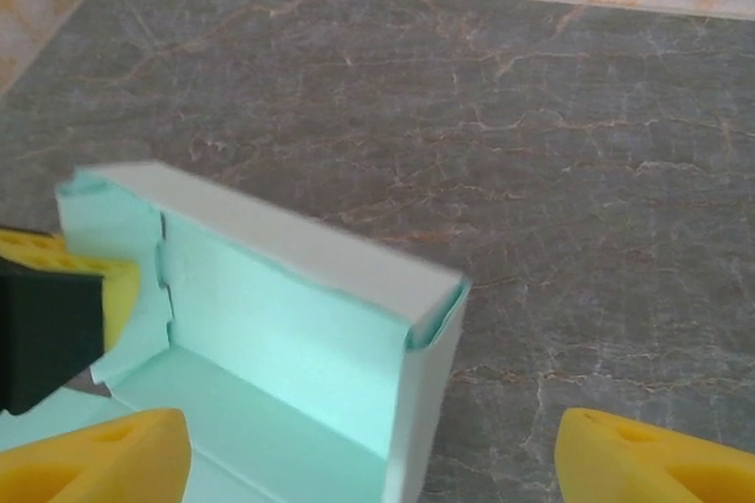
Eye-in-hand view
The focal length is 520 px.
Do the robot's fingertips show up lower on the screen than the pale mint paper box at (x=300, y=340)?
Yes.
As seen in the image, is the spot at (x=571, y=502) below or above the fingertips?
In the image, the spot at (x=571, y=502) is below the fingertips.
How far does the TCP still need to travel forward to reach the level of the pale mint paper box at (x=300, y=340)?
0.106 m.
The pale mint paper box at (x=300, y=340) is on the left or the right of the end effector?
Left, judging by the image.
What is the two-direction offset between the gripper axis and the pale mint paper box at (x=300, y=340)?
It's 0.030 m left and 0.060 m down.
